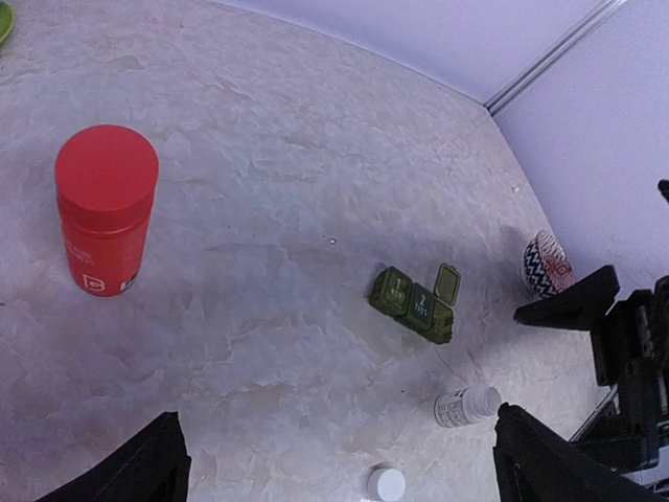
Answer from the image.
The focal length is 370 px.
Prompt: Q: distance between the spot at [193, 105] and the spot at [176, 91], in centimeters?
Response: 2.6

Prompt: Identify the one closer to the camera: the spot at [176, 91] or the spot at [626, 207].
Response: spot at [176, 91]

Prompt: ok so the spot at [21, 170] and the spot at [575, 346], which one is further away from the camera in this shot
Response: spot at [575, 346]

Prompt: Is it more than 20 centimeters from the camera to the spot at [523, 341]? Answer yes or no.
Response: Yes

